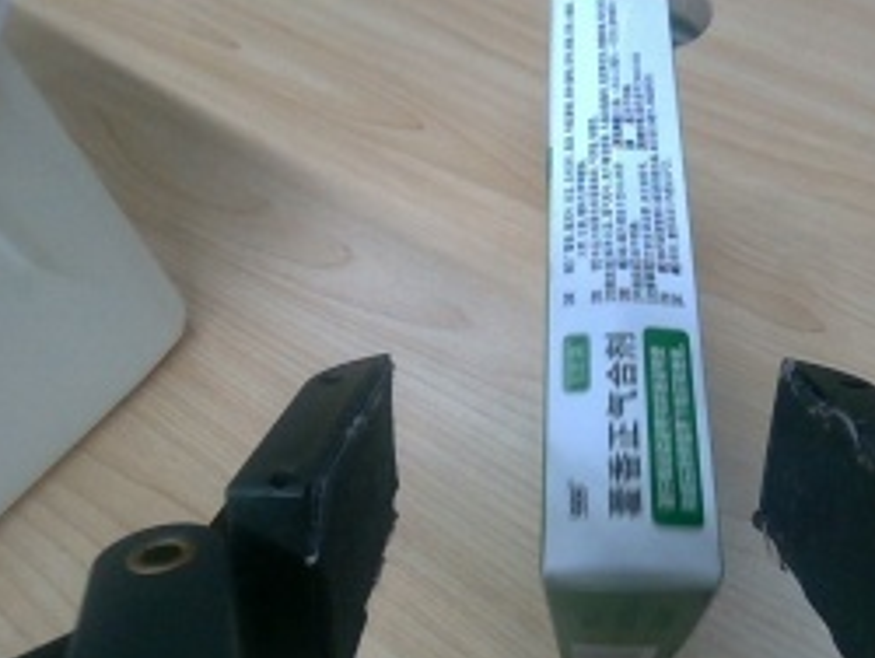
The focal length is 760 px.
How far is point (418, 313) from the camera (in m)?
0.250
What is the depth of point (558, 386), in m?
0.130
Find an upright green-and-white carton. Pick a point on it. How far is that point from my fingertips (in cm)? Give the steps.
Where the fingertips would meet: at (565, 439), depth ≈ 11.2 cm
Upright green-and-white carton: at (624, 313), depth ≈ 13.6 cm
Ahead = object depth − fingertip depth = 13.6 − 11.2 = 2.4 cm
Right of the fingertips ≈ 1.2 cm
Down from the fingertips ≈ -2.1 cm
Total distance = √(ahead² + right² + down²) = √(2.4² + 1.2² + (-2.1)²) = 3.4 cm
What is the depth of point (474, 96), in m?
0.295
